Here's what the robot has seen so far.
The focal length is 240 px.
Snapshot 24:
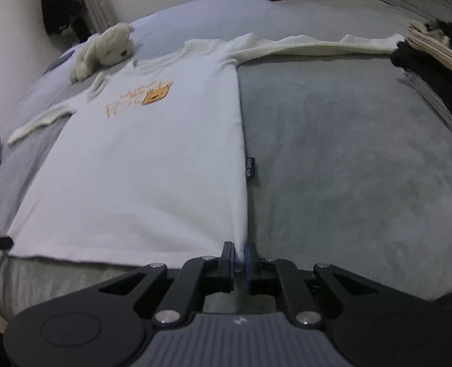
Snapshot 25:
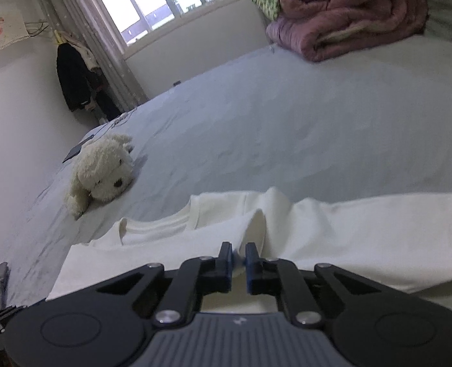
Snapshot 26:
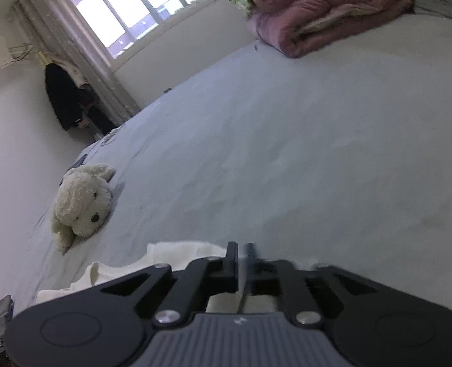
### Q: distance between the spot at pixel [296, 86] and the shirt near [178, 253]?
Somewhere around 0.340 meters.

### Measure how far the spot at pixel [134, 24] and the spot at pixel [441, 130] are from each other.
Around 2.535 meters, point to point.

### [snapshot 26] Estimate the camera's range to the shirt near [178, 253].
Roughly 0.228 meters from the viewpoint.

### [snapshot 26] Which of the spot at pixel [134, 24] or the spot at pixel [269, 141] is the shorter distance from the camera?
Closer: the spot at pixel [269, 141]

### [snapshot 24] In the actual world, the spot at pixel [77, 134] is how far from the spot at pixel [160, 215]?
Around 0.288 meters, point to point.

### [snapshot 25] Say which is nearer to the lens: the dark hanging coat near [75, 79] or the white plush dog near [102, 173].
Should be the white plush dog.

